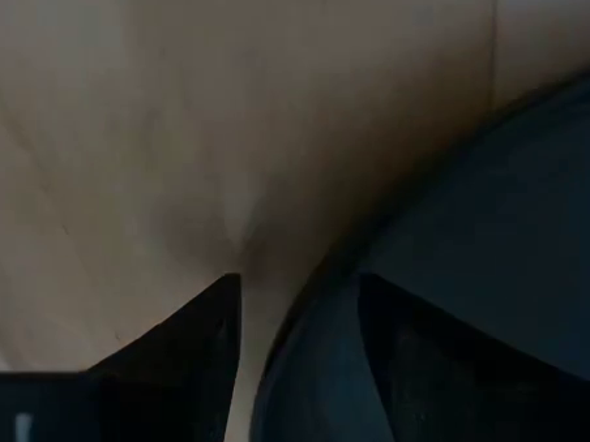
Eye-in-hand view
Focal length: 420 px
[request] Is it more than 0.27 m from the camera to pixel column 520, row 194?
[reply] No
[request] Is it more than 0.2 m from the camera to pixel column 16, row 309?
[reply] No
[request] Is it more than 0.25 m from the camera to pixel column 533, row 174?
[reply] No
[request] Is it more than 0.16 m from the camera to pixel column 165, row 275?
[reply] No
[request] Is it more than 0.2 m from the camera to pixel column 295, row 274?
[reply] No
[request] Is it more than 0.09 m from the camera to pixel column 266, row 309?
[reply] Yes
